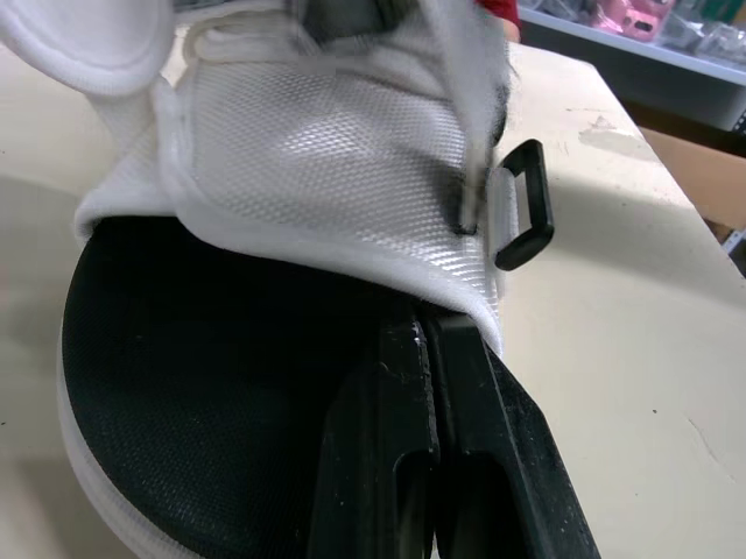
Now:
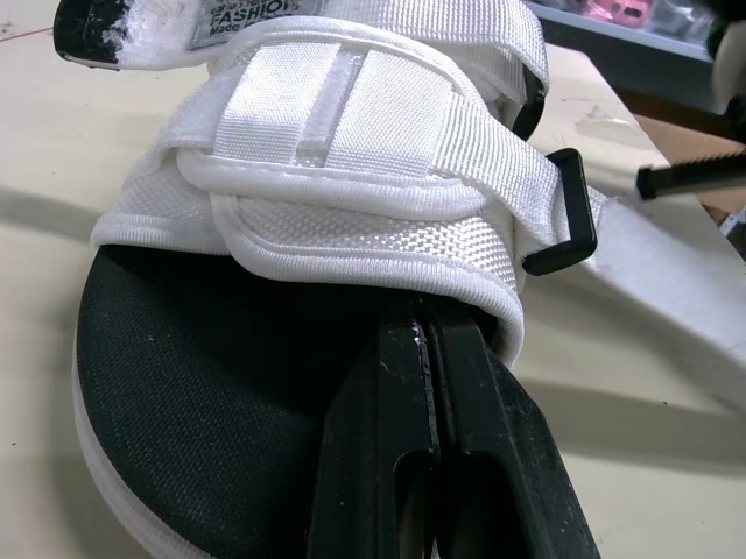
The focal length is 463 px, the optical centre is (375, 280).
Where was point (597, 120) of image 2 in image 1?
[601, 130]
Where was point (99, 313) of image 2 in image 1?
[86, 306]
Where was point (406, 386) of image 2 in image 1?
on the gripper
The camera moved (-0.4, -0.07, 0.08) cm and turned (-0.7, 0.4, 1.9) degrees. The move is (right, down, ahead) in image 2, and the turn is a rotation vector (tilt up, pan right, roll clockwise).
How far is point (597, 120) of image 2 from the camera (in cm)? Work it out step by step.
In image 1: (601, 130)
Lens distortion: small
Corrected for the turn = (601, 130) rotated by (0.7, -0.4, -1.9) degrees = (593, 117)
Parallax in x = 593 - 597 = -4 px, too small to triangulate
Estimated depth ~ 33.5 cm
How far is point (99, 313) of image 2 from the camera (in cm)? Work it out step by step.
In image 1: (86, 306)
Lens distortion: small
Corrected for the turn = (86, 306) rotated by (0.7, -0.4, -1.9) degrees = (83, 310)
Parallax in x = 83 - 99 = -16 px
Pixels from centre = 83 - 375 = -292 px
Depth = (focal length * move right - pixels from centre * move ahead) / parallax = (463 * (-0.4) - (-292) * 0.08) / (-16) = (-185.2 - (-23.36)) / (-16) = -161.84 / (-16) = 10.1 cm
